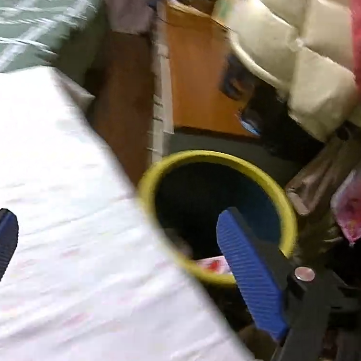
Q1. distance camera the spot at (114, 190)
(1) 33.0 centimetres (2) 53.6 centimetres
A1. (1) 33.0 centimetres

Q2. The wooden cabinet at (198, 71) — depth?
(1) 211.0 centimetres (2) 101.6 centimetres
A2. (2) 101.6 centimetres

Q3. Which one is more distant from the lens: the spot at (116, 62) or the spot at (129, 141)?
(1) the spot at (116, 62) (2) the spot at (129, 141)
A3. (1) the spot at (116, 62)

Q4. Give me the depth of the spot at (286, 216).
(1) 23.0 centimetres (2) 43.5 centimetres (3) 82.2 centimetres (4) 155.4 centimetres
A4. (2) 43.5 centimetres

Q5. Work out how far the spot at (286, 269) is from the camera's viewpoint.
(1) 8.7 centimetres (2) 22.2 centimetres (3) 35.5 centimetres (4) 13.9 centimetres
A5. (1) 8.7 centimetres

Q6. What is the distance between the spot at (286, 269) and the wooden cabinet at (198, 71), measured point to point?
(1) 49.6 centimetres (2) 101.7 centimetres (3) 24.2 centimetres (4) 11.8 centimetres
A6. (2) 101.7 centimetres

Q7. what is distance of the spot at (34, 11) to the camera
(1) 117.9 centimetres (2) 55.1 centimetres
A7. (1) 117.9 centimetres

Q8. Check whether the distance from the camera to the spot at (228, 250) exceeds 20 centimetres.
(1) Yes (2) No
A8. (2) No

